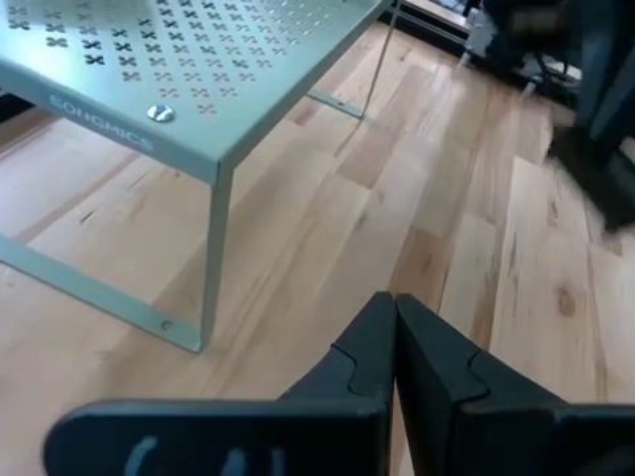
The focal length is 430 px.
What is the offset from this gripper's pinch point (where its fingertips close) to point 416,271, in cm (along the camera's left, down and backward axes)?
(-5.8, 0.7, -22.9)

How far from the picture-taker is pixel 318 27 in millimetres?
236

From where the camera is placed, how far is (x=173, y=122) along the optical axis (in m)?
0.157

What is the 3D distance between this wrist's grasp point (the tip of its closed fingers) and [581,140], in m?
0.137

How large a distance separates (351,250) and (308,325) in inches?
3.04

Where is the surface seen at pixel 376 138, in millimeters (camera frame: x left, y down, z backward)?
(-62, -104, -443)

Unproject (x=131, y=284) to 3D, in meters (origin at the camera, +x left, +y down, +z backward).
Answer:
(0.115, 0.029, -0.279)

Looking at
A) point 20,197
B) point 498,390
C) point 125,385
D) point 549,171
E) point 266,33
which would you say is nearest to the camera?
point 498,390

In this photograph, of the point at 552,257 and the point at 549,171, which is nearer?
the point at 552,257

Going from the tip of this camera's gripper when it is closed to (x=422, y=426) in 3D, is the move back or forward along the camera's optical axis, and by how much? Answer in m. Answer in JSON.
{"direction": "back", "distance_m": 0.032}

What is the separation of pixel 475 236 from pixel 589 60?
211mm

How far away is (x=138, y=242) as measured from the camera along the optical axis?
300 mm

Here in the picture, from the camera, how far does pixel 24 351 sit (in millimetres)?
242

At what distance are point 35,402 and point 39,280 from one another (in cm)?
7.4

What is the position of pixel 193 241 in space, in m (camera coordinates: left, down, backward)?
(0.086, 0.002, -0.311)

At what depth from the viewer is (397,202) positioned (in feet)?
1.265

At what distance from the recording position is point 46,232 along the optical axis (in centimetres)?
29.2

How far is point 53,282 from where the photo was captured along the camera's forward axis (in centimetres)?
27.0

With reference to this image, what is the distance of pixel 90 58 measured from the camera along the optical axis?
17.1 cm

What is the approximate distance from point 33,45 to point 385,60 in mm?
471

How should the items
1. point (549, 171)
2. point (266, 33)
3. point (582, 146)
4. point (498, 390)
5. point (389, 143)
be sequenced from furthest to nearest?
point (549, 171)
point (389, 143)
point (266, 33)
point (582, 146)
point (498, 390)

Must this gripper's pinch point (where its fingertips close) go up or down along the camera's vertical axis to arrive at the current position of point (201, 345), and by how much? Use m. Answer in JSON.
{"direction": "down", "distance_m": 0.042}

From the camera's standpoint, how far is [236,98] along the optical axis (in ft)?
0.572

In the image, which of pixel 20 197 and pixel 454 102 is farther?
pixel 454 102

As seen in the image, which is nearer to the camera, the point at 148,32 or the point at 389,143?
the point at 148,32

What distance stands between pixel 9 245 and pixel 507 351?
0.338 metres

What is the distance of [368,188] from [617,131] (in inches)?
9.00
